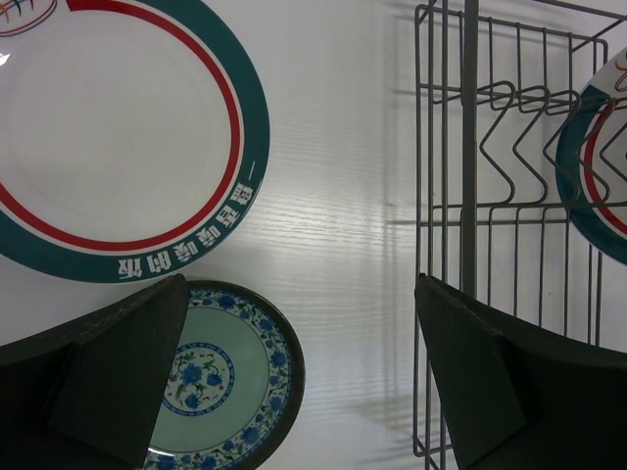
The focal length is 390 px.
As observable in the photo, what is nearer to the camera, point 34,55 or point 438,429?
point 34,55

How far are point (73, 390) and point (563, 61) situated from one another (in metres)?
0.460

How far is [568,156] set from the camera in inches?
13.16

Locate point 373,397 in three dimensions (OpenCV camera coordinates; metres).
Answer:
(0.047, 0.136, 0.321)

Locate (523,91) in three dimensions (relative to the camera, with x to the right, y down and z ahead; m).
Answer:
(0.190, -0.133, 0.350)

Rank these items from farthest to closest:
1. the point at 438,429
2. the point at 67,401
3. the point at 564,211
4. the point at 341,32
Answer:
1. the point at 564,211
2. the point at 438,429
3. the point at 341,32
4. the point at 67,401

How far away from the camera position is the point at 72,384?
7.8 cm

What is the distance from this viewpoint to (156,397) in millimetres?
119

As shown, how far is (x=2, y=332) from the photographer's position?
0.238 metres

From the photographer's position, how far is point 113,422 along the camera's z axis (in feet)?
0.305

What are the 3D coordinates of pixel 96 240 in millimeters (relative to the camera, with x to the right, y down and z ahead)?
(-144, 3, 249)

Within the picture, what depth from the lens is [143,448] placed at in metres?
0.110

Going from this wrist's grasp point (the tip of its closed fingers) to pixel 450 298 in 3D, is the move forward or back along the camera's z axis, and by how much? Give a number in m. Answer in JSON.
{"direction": "back", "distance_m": 0.037}

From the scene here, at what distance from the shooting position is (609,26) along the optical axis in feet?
1.227

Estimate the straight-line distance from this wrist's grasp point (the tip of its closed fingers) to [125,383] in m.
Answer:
0.069

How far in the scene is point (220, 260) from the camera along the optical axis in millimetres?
277

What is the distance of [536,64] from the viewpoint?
360 mm

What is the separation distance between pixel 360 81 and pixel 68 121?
0.687 feet

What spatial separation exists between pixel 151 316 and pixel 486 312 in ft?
0.313

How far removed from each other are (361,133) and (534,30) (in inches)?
8.19

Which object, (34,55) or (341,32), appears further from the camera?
(341,32)

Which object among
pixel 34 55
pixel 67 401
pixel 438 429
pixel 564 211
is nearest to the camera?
pixel 67 401

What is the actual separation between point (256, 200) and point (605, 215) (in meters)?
0.300

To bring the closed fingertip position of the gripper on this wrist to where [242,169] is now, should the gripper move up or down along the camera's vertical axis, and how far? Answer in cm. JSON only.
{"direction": "up", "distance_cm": 6.4}

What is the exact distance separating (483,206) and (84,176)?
31.7cm

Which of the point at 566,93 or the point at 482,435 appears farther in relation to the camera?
the point at 566,93

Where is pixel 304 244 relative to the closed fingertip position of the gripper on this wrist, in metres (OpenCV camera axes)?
(-0.003, -0.012, 0.147)
